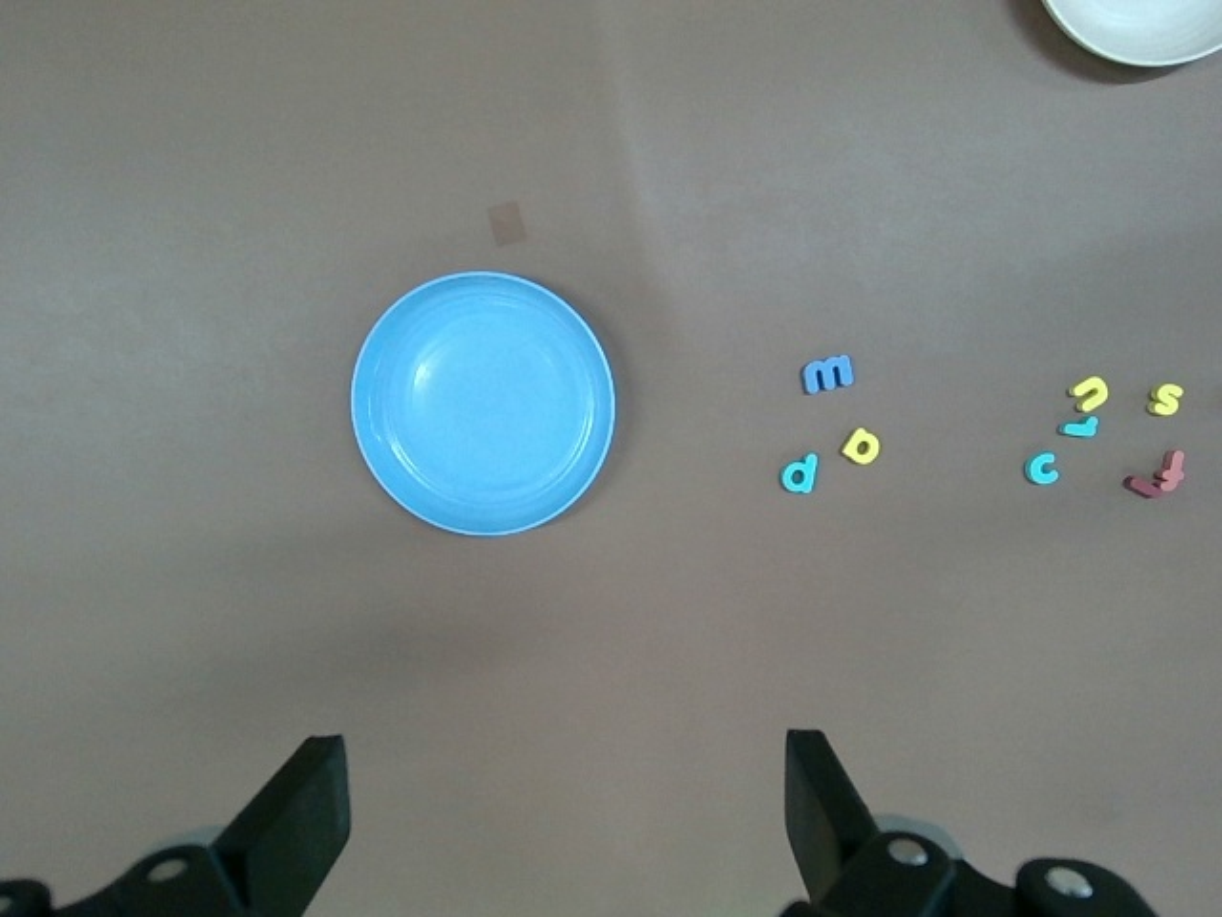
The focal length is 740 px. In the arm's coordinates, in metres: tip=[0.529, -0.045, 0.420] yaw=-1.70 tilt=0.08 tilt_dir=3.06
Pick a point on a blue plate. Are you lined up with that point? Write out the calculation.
Blue plate: at (482, 381)
Where the gripper would land: (601, 460)
Gap right in the image ≈ -0.090 m
Gap up in the image ≈ 0.061 m
Image right, in the arm's axes = (cos(yaw), sin(yaw)) = (cos(-1.70), sin(-1.70)) = (-0.129, -0.992)
Image up, in the arm's axes = (-sin(yaw), cos(yaw)) = (0.992, -0.129)
Move = gap right · image right + gap up · image up = -0.090 · (-0.129, -0.992) + 0.061 · (0.992, -0.129) = (0.072, 0.081) m
Goal = tip + move = (0.529, -0.045) + (0.072, 0.081) = (0.601, 0.036) m
Distance to move = √(0.072² + 0.081²) = 0.108 m
Lined up (within 0.02 m)? 0.108 ≥ 0.02, so no
